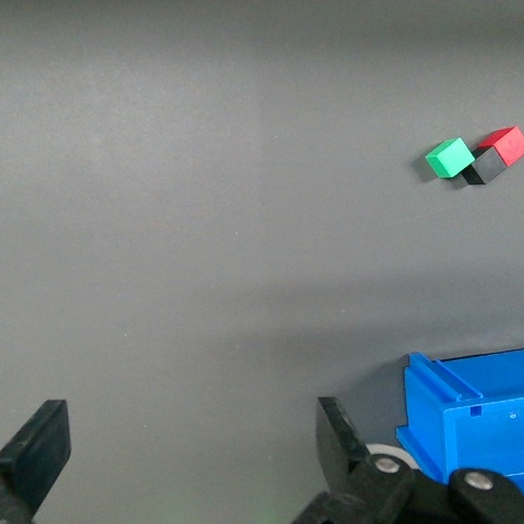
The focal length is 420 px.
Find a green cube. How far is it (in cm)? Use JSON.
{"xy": [451, 157], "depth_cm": 52.2}
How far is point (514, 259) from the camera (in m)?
0.584
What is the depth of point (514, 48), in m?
0.531
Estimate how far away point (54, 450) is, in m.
0.137
